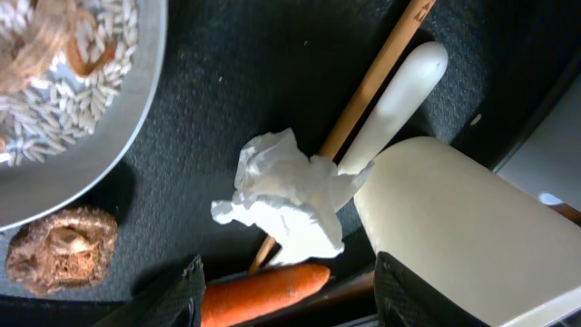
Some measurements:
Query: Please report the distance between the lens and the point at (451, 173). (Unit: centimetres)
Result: 12.1 cm.
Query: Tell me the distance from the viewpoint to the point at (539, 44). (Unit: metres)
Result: 0.128 m.
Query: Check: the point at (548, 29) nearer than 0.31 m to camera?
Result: Yes.
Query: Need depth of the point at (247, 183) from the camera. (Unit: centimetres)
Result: 12.2 cm.
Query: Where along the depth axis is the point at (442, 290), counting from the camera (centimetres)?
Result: 9.7 cm.
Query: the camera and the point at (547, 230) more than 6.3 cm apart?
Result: Yes.
